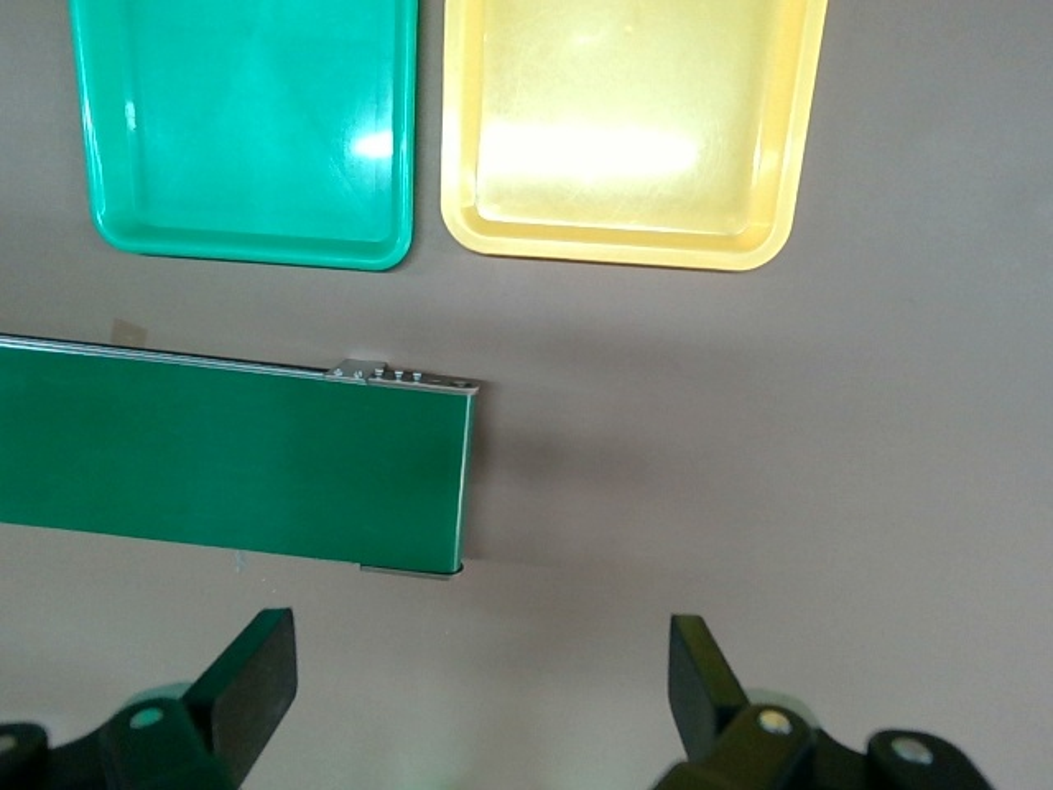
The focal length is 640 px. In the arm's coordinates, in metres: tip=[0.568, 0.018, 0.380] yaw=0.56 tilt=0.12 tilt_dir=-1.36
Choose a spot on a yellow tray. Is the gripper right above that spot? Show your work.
Yellow tray: at (619, 130)
Spot straight below the gripper: (530, 367)
Gap right in the image: about 0.070 m
Gap up in the image: about 0.185 m
Image right, in the arm's axes = (cos(yaw), sin(yaw)) = (cos(0.56), sin(0.56)) = (0.847, 0.531)
Image up, in the arm's axes = (-sin(yaw), cos(yaw)) = (-0.531, 0.847)
Move = gap right * image right + gap up * image up = 0.070 * (0.847, 0.531) + 0.185 * (-0.531, 0.847) = (-0.039, 0.194) m
Goal = tip + move = (0.568, 0.018) + (-0.039, 0.194) = (0.529, 0.212) m
Distance to move = sqrt((-0.039)^2 + 0.194^2) = 0.198 m
Lined up (within 0.02 m)? 0.198 >= 0.02, so no
